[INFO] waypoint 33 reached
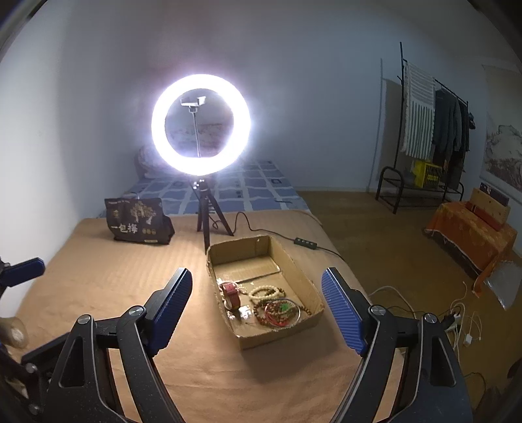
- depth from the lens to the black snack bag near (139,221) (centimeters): 54.4
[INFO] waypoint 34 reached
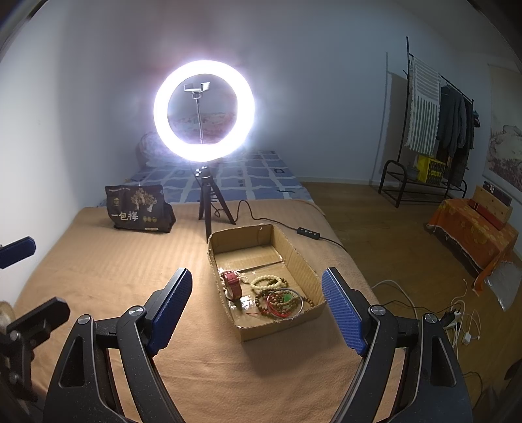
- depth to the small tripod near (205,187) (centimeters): 51.9
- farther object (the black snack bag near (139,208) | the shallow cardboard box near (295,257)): black snack bag
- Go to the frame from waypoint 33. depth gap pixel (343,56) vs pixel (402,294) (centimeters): 56.8
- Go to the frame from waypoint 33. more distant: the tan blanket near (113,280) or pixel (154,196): pixel (154,196)
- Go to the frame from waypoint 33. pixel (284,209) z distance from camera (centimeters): 82.4
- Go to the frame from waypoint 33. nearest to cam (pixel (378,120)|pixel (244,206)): pixel (244,206)
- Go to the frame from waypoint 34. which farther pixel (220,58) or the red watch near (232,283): pixel (220,58)
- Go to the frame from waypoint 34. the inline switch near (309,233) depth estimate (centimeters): 56.2
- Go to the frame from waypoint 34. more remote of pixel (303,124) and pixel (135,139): pixel (303,124)
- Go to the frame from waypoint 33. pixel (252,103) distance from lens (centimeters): 149.6
